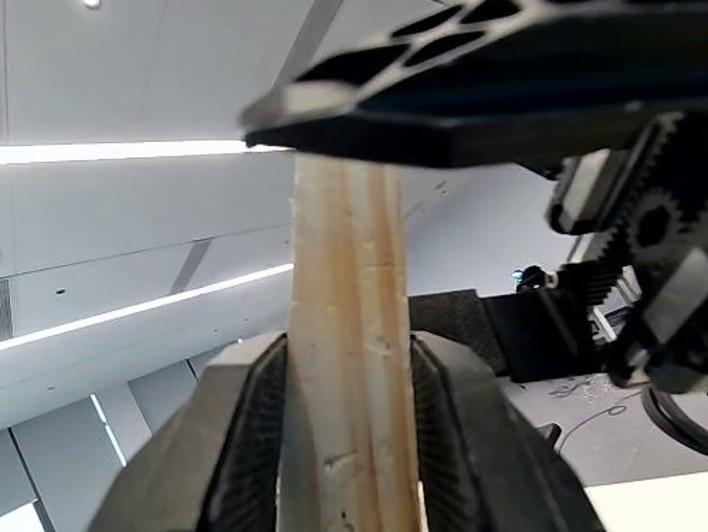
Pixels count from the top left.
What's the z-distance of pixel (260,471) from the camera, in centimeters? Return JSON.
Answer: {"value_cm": 7.2}
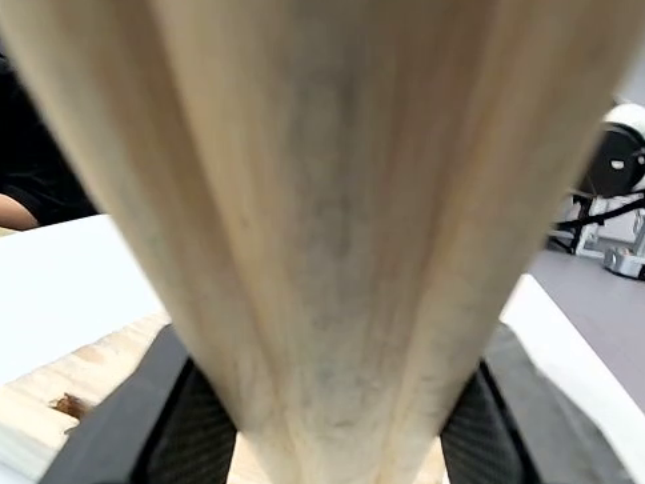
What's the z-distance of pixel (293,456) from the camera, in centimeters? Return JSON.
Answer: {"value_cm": 8.1}
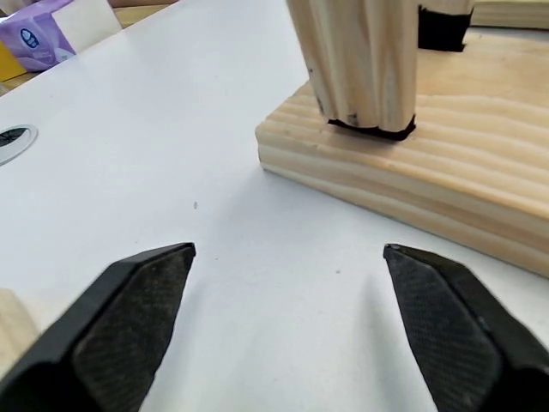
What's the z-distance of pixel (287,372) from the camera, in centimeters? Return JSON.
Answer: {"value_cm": 9.6}
